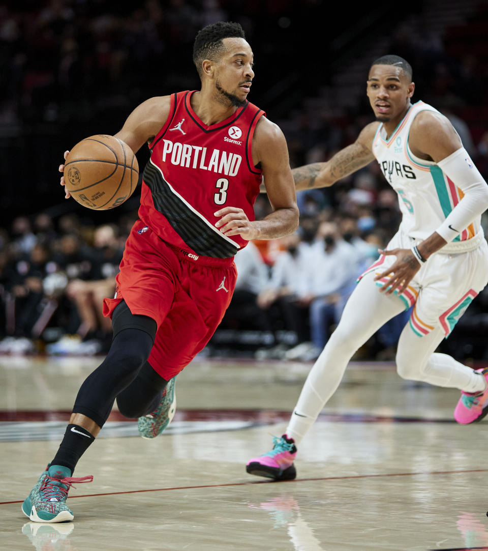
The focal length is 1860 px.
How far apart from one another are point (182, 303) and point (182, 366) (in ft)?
1.38

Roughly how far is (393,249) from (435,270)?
0.63 meters

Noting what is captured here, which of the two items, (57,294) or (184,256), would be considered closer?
(184,256)

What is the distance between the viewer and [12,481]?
890cm

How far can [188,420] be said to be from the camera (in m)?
13.8

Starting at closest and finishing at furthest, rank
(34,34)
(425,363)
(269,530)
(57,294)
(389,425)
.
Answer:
(269,530) < (425,363) < (389,425) < (57,294) < (34,34)

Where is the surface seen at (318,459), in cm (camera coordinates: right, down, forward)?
(43, 104, 1053)

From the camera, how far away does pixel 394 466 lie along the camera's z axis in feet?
32.4

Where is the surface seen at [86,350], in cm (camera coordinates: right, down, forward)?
(-258, 122, 3034)

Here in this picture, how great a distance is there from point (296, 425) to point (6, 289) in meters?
25.1

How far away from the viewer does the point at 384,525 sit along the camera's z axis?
6.99 metres

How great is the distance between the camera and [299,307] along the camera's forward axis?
26.9 metres

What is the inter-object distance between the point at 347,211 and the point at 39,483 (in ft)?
65.9

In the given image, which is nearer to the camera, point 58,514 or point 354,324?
point 58,514

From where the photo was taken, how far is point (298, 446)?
1120cm

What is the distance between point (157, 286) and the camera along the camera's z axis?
8.38m

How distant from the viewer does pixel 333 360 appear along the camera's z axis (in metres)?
9.80

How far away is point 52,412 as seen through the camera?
14789 millimetres

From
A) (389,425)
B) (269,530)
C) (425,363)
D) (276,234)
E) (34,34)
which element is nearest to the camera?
(269,530)

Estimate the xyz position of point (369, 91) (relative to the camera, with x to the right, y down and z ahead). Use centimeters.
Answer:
(69, -101, 1023)

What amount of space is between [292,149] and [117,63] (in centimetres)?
582

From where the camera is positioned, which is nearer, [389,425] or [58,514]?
[58,514]

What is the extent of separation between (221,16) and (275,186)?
1111 inches
